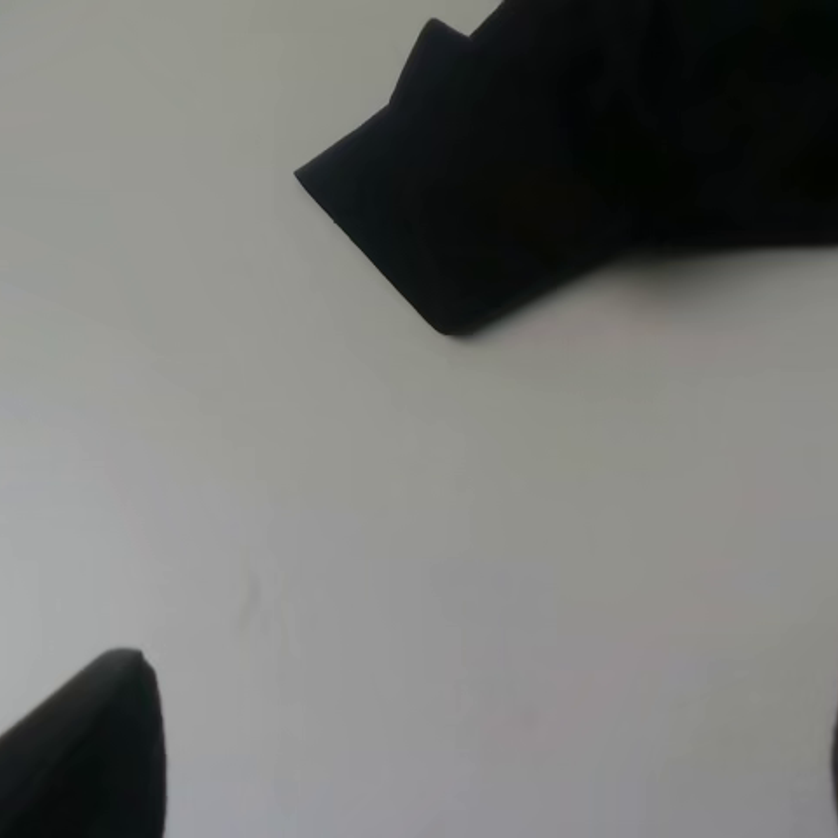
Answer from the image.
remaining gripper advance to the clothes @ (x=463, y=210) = 31.3 centimetres
